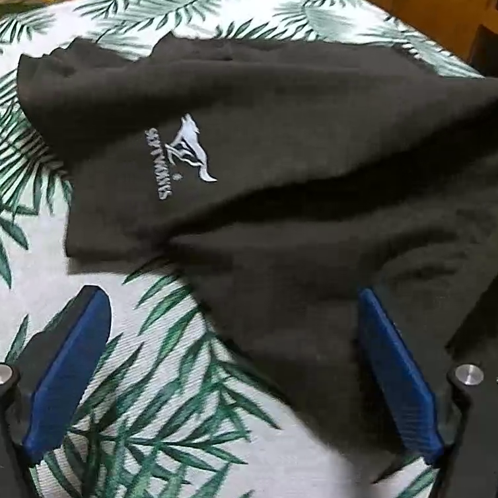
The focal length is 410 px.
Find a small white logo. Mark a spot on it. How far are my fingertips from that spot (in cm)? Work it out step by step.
Where the fingertips would meet: pixel (232, 298), depth: about 13.1 cm
Small white logo: pixel (182, 150), depth: about 15.7 cm
Forward = object depth - fingertip depth = 15.7 - 13.1 = 2.6 cm
Right of the fingertips: about -1.9 cm
Down from the fingertips: about -5.0 cm
Distance = sqrt(forward^2 + right^2 + down^2) = sqrt(2.6^2 + (-1.9)^2 + (-5.0)^2) = 5.9 cm
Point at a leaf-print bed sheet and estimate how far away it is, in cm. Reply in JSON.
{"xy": [185, 487], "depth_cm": 10.5}
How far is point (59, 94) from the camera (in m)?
0.166
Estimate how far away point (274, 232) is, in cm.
14.0
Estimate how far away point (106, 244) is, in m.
0.161
